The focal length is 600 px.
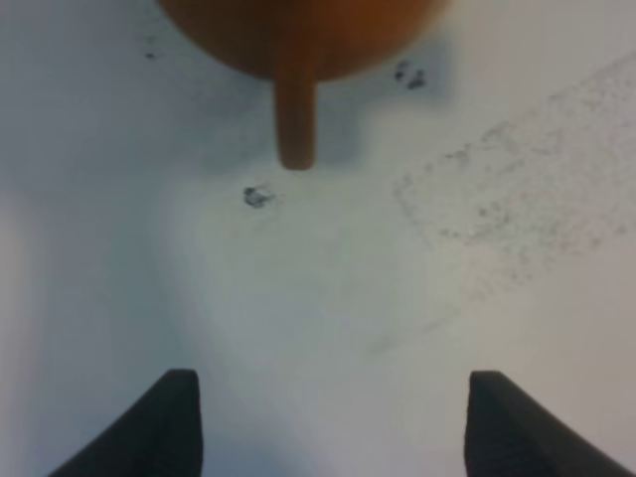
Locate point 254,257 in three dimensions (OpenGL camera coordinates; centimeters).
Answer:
(-2.2, -0.9, -21.9)

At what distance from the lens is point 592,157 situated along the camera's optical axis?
208 mm

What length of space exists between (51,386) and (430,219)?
0.156 metres

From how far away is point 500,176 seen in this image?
0.211m

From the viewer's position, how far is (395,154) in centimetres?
21.0

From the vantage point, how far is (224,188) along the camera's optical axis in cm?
21.3

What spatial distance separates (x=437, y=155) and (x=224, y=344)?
10.4 centimetres

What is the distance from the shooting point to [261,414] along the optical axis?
23.3 centimetres

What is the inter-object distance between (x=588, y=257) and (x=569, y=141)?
42 millimetres

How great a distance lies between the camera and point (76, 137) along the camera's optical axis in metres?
0.209

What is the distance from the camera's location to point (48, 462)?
0.789 ft

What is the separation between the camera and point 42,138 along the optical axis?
21.0 cm

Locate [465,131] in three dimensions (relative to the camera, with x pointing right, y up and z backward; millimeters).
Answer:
(52, 35, -207)

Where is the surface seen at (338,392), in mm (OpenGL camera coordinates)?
(9, -60, -230)

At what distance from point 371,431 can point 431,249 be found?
0.075 m

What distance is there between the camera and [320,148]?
0.687 feet

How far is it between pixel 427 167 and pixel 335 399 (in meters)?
0.094

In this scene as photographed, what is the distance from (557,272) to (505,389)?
122 mm
